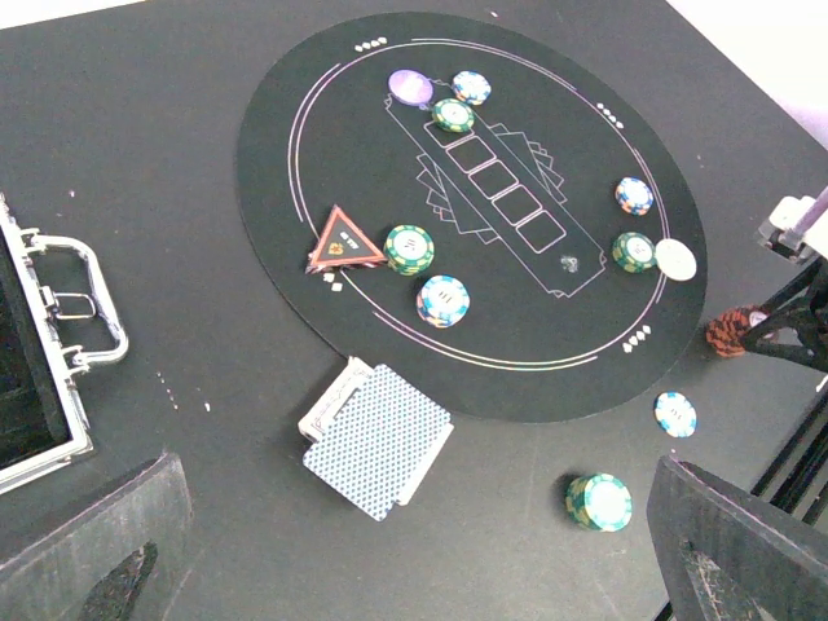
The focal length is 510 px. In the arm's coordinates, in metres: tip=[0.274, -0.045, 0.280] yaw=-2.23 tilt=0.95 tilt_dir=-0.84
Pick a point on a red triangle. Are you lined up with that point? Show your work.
Red triangle: at (343, 246)
Going straight down, the gripper lands at: (320, 552)
Gap right in the image ≈ -0.003 m
Gap up in the image ≈ 0.229 m
Image right, in the arm's axes = (cos(yaw), sin(yaw)) = (cos(-2.23), sin(-2.23)) = (-0.612, -0.790)
Image up, in the arm's axes = (-sin(yaw), cos(yaw)) = (0.790, -0.612)
Move = gap right × image right + gap up × image up = -0.003 × (-0.612, -0.790) + 0.229 × (0.790, -0.612) = (0.183, -0.138) m
Target = tip + move = (0.274, -0.045) + (0.183, -0.138) = (0.457, -0.183) m
Distance to move = √(0.183² + (-0.138)²) = 0.229 m
Lined up (within 0.02 m)? 0.229 ≥ 0.02, so no
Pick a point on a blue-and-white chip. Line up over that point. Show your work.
Blue-and-white chip: at (674, 408)
Going straight down, the gripper lands at: (320, 552)
Gap right in the image ≈ 0.299 m
Gap up in the image ≈ 0.119 m
Image right, in the arm's axes = (cos(yaw), sin(yaw)) = (cos(-2.23), sin(-2.23)) = (-0.612, -0.790)
Image up, in the arm's axes = (-sin(yaw), cos(yaw)) = (0.790, -0.612)
Move = gap right × image right + gap up × image up = 0.299 × (-0.612, -0.790) + 0.119 × (0.790, -0.612) = (-0.089, -0.309) m
Target = tip + move = (0.274, -0.045) + (-0.089, -0.309) = (0.185, -0.354) m
Distance to move = √((-0.089)² + (-0.309)²) = 0.322 m
Already lined up (within 0.02 m)? 0.322 ≥ 0.02, so no
